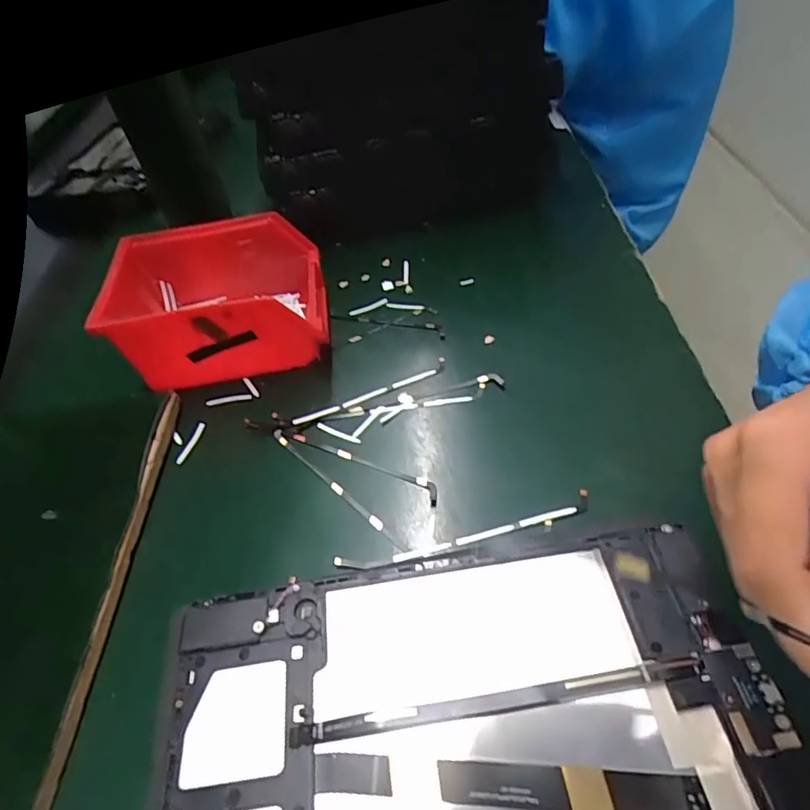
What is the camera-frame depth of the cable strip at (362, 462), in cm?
32.9
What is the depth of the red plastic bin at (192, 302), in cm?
39.0
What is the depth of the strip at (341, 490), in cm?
32.1
